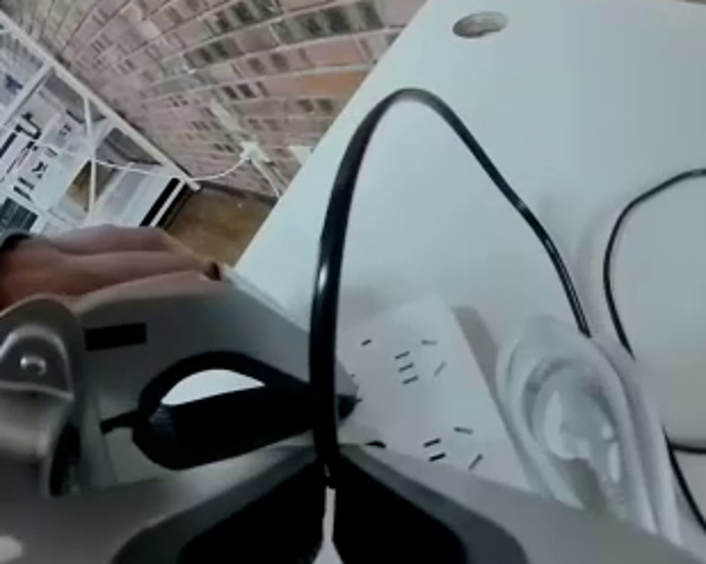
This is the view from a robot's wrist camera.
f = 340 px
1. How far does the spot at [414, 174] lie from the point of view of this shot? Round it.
25cm.
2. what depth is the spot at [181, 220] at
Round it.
180cm.
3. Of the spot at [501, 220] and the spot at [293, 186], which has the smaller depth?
The spot at [501, 220].
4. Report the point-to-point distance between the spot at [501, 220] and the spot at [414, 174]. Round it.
8cm.
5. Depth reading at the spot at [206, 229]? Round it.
165cm.
